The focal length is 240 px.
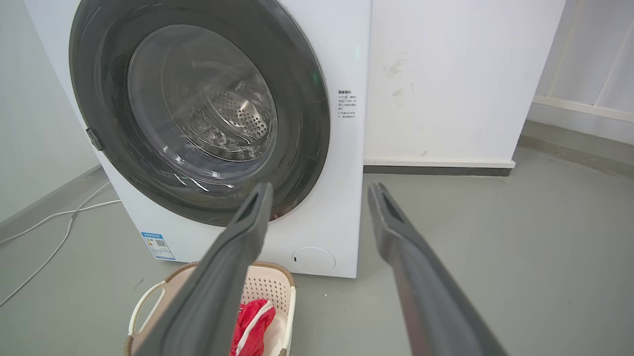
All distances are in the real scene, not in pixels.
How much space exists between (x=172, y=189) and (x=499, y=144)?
1.19 m

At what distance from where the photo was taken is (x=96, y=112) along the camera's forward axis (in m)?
0.47

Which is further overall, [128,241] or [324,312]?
[128,241]

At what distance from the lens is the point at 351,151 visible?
18.02 inches

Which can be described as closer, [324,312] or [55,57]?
[55,57]

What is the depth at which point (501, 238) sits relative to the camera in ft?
2.56

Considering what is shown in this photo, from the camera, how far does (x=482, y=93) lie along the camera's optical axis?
0.91 meters

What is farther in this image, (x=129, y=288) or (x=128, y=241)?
(x=128, y=241)

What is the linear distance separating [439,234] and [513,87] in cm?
61.9

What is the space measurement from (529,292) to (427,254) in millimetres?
818

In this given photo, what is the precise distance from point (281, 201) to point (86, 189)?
1.29 metres

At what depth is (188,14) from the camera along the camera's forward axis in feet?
1.20

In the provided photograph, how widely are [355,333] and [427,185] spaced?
706mm

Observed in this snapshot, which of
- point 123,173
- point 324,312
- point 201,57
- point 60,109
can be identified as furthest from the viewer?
point 60,109

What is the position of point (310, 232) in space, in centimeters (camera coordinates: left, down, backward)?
(0.8, 13.7, -58.9)

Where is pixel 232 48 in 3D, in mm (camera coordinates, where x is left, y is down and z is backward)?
(138, -216, -414)

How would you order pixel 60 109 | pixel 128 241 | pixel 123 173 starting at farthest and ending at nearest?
pixel 60 109, pixel 128 241, pixel 123 173

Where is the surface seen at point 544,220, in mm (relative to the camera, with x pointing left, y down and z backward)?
(-815, 162, -829)

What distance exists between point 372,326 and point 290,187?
407mm

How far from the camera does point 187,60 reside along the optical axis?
0.45m

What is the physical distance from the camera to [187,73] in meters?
0.47

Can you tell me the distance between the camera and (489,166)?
1.04 metres

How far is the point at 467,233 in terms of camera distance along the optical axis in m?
0.81
